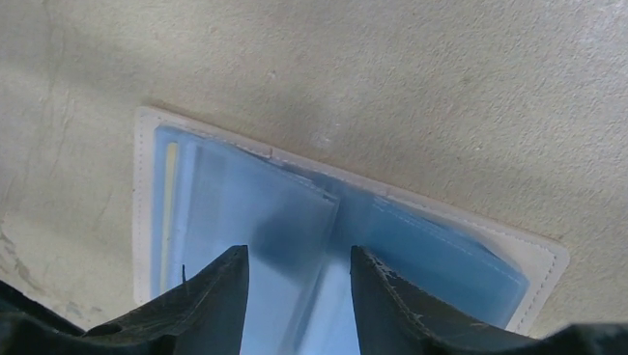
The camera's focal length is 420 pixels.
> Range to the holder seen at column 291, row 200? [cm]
15.3 cm.
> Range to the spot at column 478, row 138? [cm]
12.7 cm.
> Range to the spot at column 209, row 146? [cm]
15.7 cm.
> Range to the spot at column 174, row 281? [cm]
19.4 cm.
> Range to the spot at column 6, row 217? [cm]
22.7 cm.
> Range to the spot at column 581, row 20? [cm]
10.9 cm.
